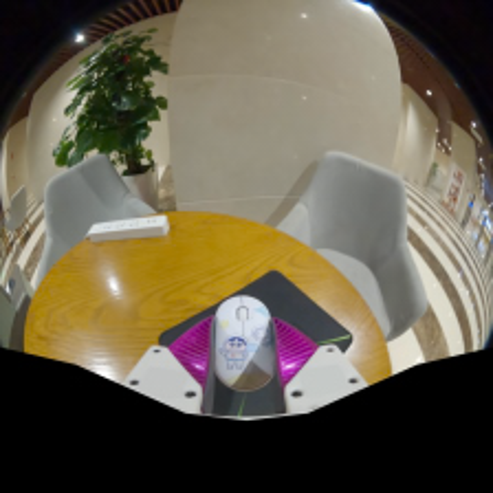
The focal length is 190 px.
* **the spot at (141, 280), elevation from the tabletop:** 0 millimetres
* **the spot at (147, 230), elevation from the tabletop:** 21 millimetres
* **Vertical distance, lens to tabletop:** 277 millimetres
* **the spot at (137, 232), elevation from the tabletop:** 18 millimetres
